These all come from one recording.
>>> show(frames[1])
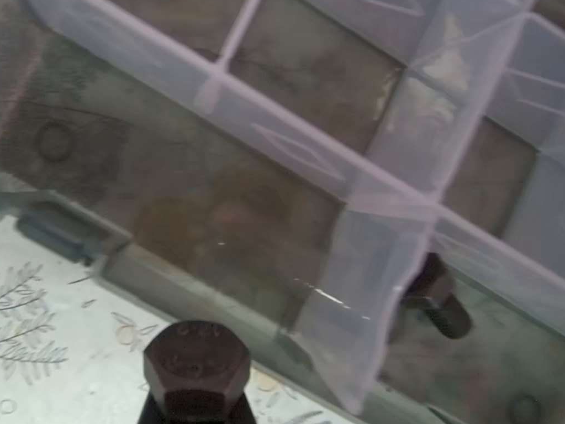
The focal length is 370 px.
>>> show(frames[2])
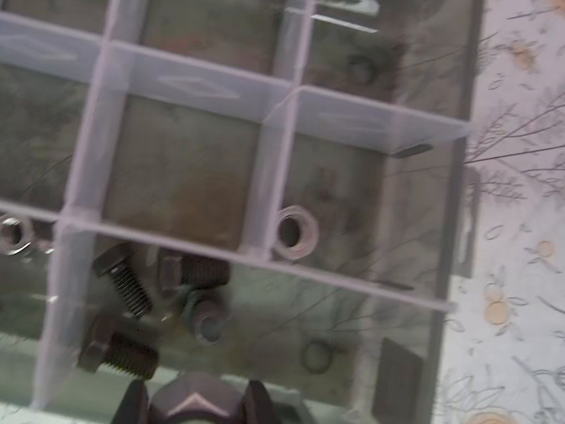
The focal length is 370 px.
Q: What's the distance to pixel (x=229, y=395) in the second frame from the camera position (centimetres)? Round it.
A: 9
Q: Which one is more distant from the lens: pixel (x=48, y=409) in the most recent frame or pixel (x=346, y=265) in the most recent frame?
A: pixel (x=346, y=265) in the most recent frame
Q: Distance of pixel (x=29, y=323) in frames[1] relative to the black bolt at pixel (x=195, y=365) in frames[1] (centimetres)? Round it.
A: 10
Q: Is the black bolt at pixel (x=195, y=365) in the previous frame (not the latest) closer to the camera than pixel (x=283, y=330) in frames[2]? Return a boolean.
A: true
